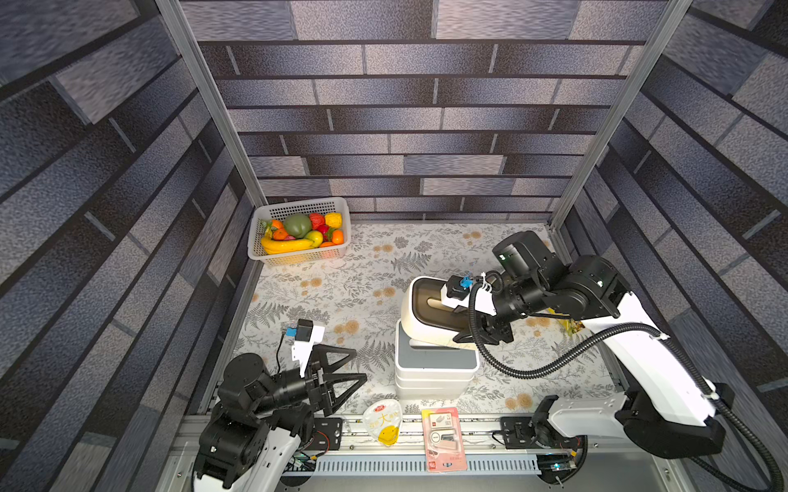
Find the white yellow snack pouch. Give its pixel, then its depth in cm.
(382, 418), 69.8 cm
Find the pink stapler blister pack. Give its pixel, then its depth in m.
(442, 429), 0.751 m
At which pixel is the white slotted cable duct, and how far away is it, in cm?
(390, 465), 72.1 cm
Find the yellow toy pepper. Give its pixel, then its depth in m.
(333, 219), 1.168 m
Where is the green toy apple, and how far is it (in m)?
(316, 236), 1.073 m
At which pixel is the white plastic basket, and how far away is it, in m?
(297, 231), 1.091 m
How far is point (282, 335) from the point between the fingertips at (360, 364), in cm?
15.7
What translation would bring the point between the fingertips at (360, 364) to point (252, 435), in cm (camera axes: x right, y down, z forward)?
-15.1, 6.4, -11.8
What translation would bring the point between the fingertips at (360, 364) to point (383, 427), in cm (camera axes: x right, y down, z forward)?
3.8, 18.8, 11.0
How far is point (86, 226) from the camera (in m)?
0.524
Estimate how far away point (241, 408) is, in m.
0.446
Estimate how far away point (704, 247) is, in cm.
65.5
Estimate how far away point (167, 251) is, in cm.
71.6
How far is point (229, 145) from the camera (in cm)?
97.2
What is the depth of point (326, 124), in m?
0.958
